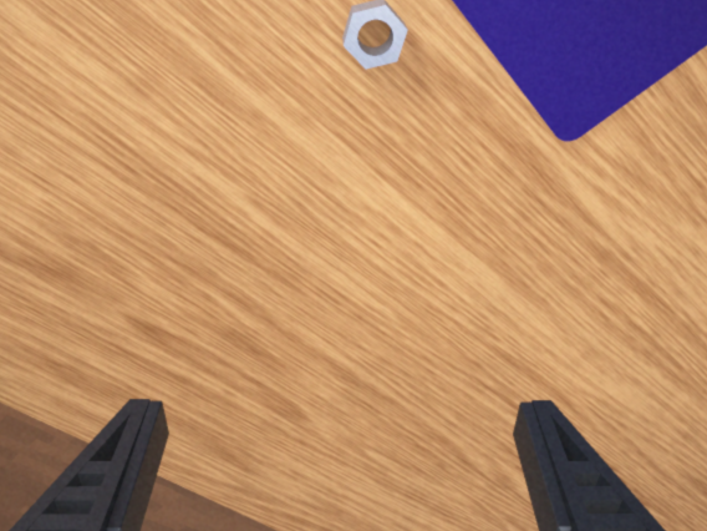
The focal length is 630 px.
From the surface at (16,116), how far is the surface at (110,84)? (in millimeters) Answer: 63
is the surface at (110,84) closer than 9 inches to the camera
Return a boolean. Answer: false
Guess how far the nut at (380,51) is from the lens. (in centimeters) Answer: 35.7
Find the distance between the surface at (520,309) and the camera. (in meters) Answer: 0.491
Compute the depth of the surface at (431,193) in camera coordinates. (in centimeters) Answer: 42.6
